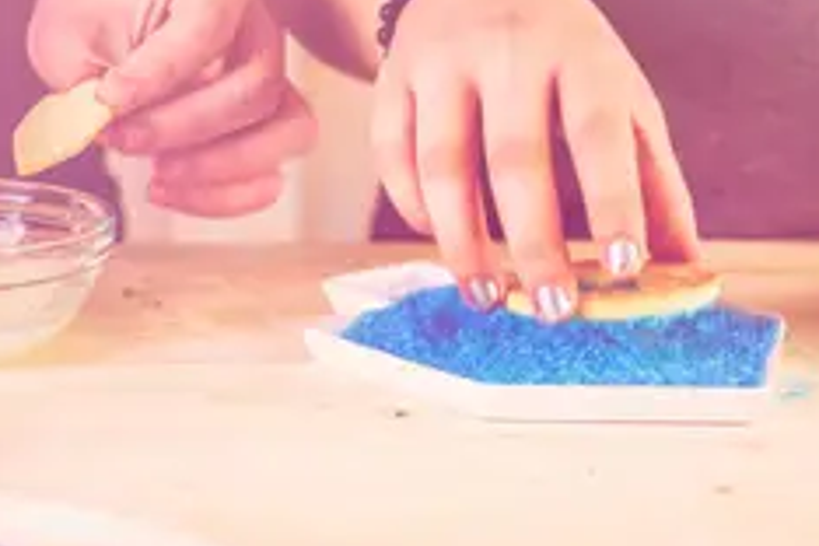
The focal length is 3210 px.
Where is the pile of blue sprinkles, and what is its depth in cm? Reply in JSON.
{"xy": [572, 344], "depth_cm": 99.1}
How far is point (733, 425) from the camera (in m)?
0.961
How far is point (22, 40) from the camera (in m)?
1.292
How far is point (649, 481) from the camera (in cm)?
91.7
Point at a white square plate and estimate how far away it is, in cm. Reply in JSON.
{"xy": [505, 397], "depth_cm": 96.3}
